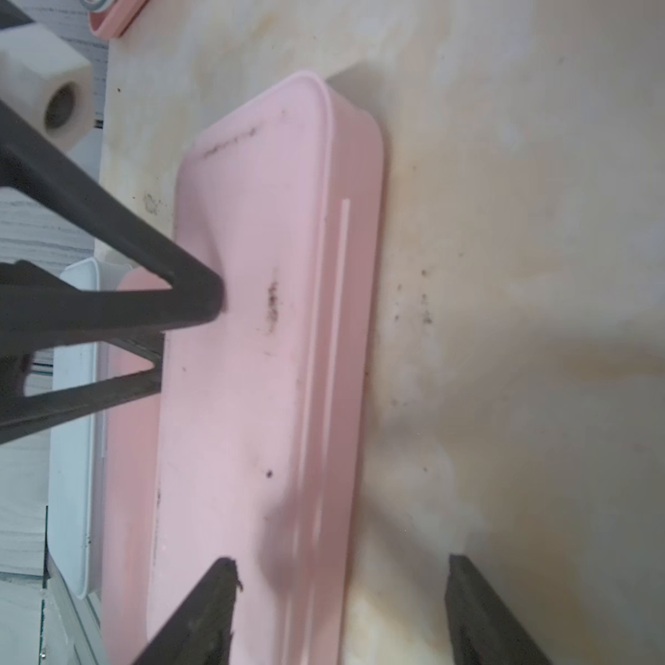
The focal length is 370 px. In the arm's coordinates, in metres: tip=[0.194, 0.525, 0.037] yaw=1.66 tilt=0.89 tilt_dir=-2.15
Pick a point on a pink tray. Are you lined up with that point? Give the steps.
Pink tray: at (281, 172)
Where the gripper would land, going straight down: (395, 532)
Gap right in the image ≈ -0.017 m
Gap up in the image ≈ 0.096 m
Image right, in the arm's axes = (cos(yaw), sin(yaw)) = (cos(1.66), sin(1.66)) = (-0.089, 0.996)
Image up, in the arm's axes = (-sin(yaw), cos(yaw)) = (-0.996, -0.089)
Move = gap right × image right + gap up × image up = -0.017 × (-0.089, 0.996) + 0.096 × (-0.996, -0.089) = (-0.094, -0.025) m
Goal = tip + move = (0.194, 0.525) + (-0.094, -0.025) = (0.100, 0.500) m
Length of the move = √((-0.094)² + (-0.025)²) = 0.097 m
Lined up (within 0.02 m)? 0.097 ≥ 0.02, so no
